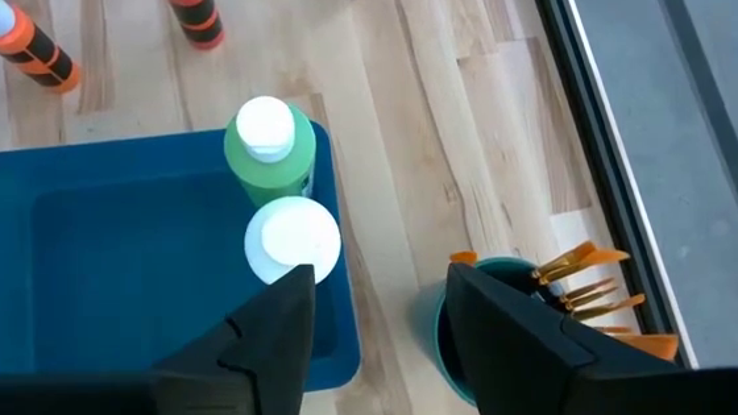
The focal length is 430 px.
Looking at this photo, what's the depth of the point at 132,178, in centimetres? 34.4 centimetres
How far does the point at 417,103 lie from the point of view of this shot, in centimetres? 39.5 centimetres
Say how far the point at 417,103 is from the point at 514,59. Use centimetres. 10.8 centimetres
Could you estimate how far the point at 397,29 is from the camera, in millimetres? 407 millimetres
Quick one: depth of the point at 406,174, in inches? 15.0 inches
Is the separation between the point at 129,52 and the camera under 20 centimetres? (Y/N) N
